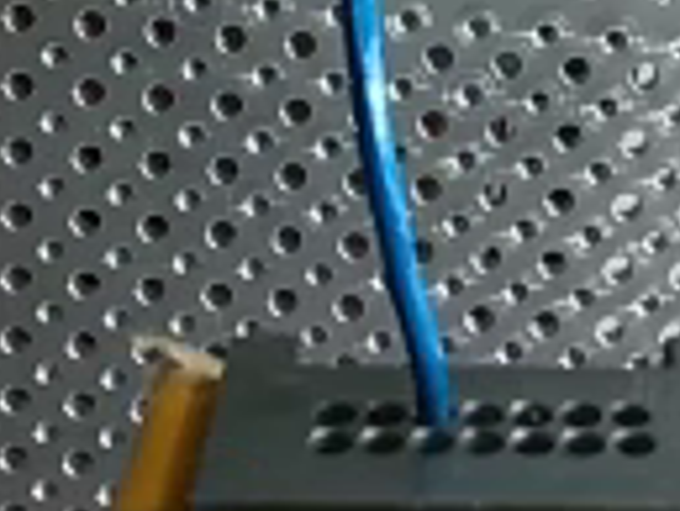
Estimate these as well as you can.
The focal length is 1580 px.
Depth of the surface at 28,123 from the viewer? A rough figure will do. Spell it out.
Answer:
Four hundred sixty-eight millimetres.
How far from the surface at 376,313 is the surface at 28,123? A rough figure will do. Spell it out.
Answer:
One hundred seventeen millimetres.
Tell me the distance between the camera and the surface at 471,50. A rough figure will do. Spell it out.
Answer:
Four hundred fifty-two millimetres.
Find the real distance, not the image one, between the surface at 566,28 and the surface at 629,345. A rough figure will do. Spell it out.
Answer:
One hundred one millimetres.
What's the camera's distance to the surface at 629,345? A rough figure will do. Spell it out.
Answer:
Four hundred eighty-one millimetres.
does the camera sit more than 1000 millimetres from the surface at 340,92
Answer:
No.
